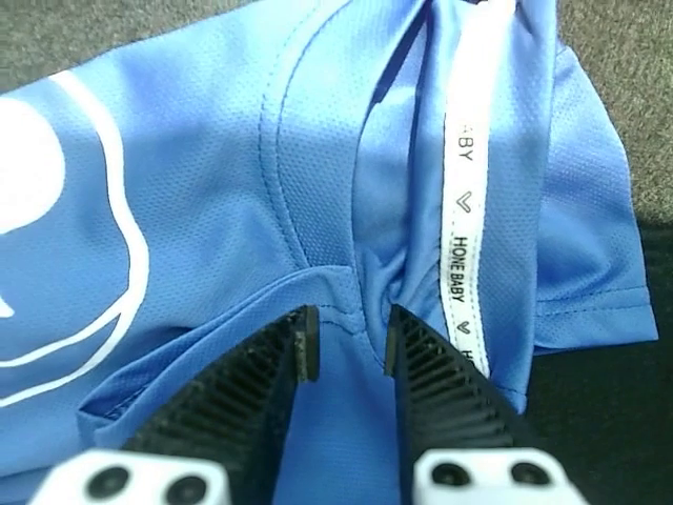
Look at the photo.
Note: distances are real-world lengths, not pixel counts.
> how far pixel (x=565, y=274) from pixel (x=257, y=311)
9.8 cm
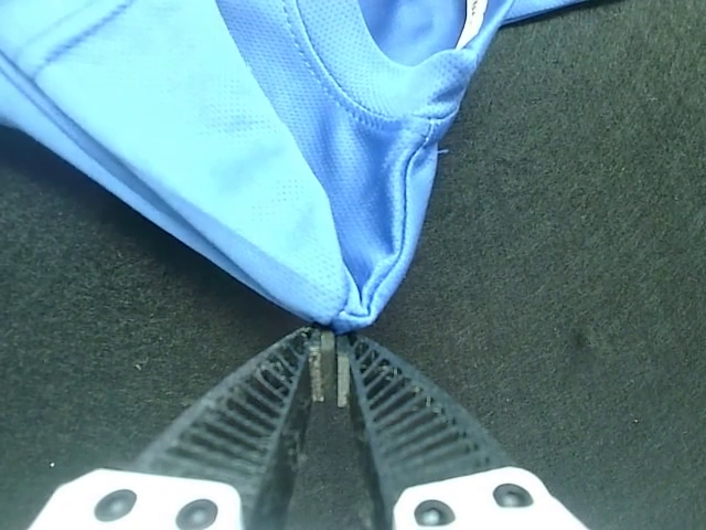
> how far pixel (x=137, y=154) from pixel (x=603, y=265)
18.8 cm
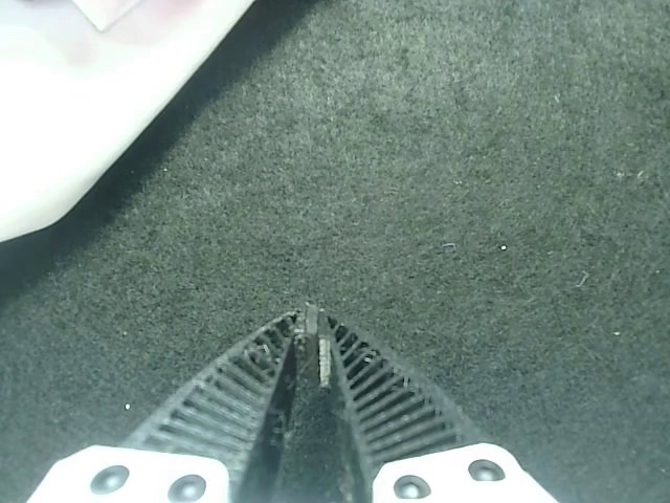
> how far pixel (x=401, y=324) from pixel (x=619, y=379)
6.2 cm
